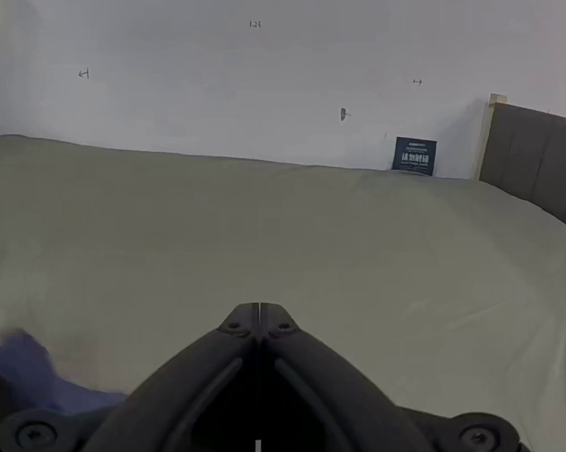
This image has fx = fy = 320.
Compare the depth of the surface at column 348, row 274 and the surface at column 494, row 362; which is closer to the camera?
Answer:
The surface at column 494, row 362
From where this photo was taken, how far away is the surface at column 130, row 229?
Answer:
545 mm
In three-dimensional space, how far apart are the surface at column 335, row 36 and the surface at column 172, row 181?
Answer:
725 mm
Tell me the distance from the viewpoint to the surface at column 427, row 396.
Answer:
309 mm
